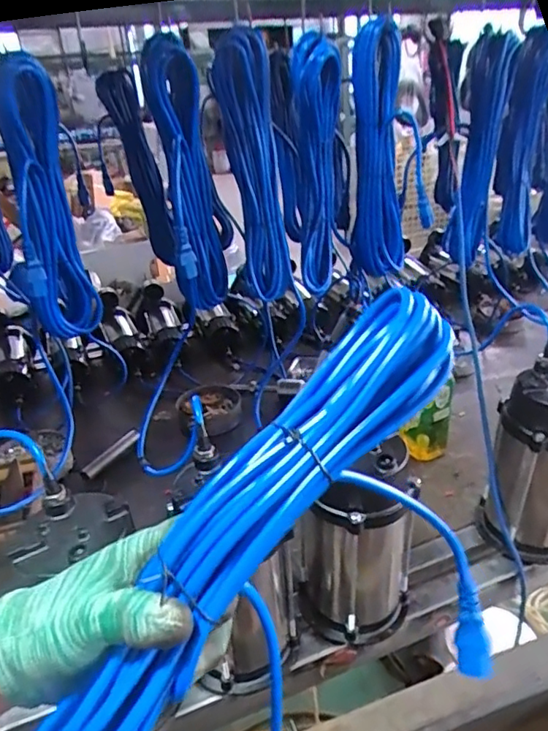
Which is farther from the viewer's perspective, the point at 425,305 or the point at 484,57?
the point at 484,57

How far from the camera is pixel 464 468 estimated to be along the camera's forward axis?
0.952 m

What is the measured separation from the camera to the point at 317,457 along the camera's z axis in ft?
1.021

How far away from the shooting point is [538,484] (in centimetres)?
73.3

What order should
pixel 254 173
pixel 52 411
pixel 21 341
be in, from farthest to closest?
pixel 21 341 > pixel 52 411 > pixel 254 173

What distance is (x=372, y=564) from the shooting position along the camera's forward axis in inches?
27.52

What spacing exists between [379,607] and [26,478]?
2.062 ft

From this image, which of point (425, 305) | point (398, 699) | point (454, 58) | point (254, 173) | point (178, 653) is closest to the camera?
point (178, 653)

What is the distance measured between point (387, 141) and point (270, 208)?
209mm

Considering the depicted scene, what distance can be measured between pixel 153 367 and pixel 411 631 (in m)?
0.840

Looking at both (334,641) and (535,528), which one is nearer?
(334,641)

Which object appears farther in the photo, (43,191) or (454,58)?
(454,58)

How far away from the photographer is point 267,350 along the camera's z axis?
4.337 feet

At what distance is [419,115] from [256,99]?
590 millimetres

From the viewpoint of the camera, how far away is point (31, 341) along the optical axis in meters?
1.336

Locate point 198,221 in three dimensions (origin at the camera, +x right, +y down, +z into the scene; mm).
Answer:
(-102, -195, 743)

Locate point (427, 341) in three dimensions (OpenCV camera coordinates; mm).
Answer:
(94, -14, 335)

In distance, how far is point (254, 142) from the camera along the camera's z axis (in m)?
0.747

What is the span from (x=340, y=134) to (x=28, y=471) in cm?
75.1

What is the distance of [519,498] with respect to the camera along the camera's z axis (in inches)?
29.30

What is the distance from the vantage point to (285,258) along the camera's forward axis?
0.802 meters

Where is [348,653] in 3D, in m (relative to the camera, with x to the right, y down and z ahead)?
(0.092, 0.358, 0.684)

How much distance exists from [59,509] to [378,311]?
0.385 metres
